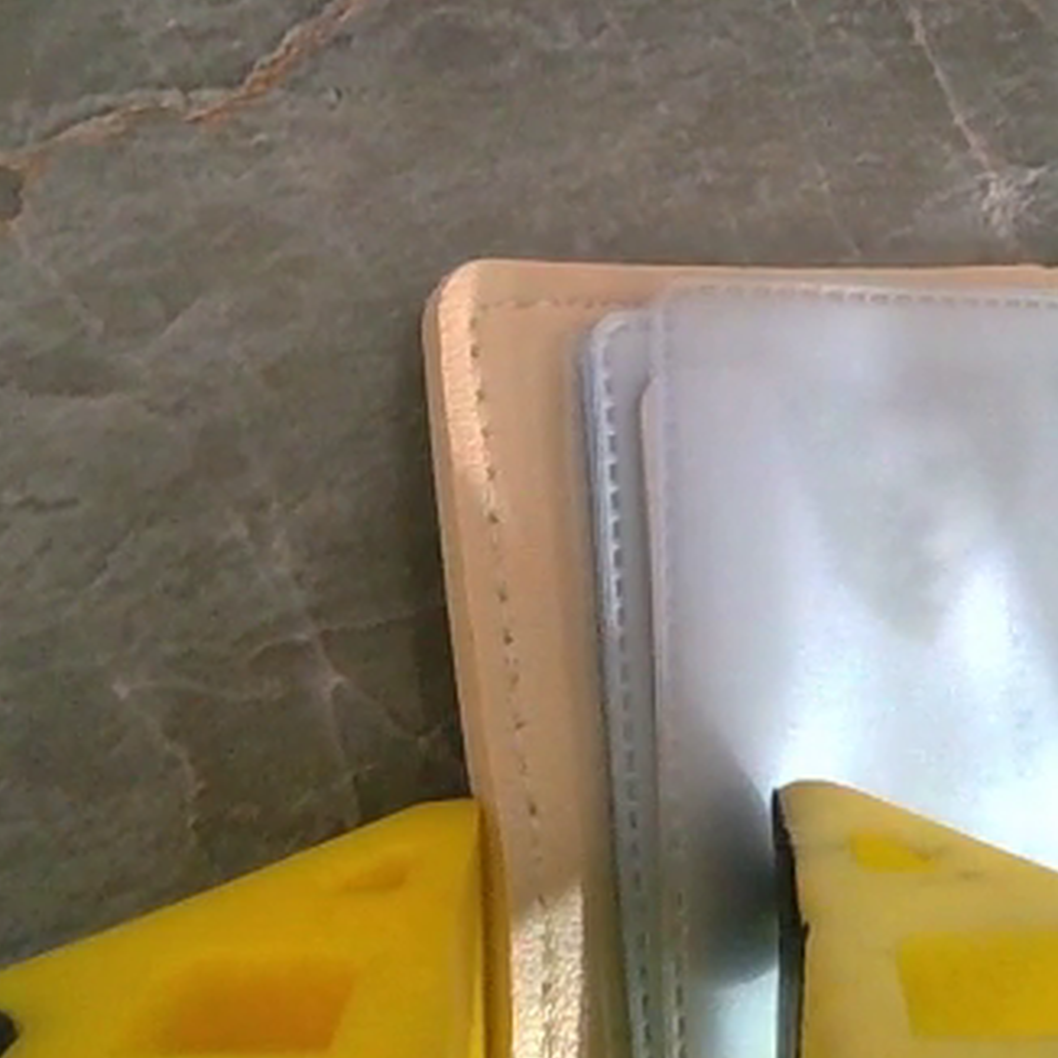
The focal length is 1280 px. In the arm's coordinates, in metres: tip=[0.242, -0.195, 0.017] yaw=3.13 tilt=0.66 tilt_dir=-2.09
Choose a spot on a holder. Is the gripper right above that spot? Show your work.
Holder: at (494, 582)
Going straight down, the gripper lands at: (649, 861)
Error right in the image ≈ -0.011 m
Error up in the image ≈ 0.021 m
Image right, in the arm's axes = (cos(yaw), sin(yaw)) = (cos(3.13), sin(3.13)) = (-1.000, 0.012)
Image up, in the arm's axes = (-sin(yaw), cos(yaw)) = (-0.012, -1.000)
Move = error right × image right + error up × image up = -0.011 × (-1.000, 0.012) + 0.021 × (-0.012, -1.000) = (0.011, -0.021) m
Target = tip + move = (0.242, -0.195) + (0.011, -0.021) = (0.253, -0.216) m
Distance to move = √(0.011² + (-0.021)²) = 0.024 m
Lined up (within 0.02 m)? 0.024 ≥ 0.02, so no
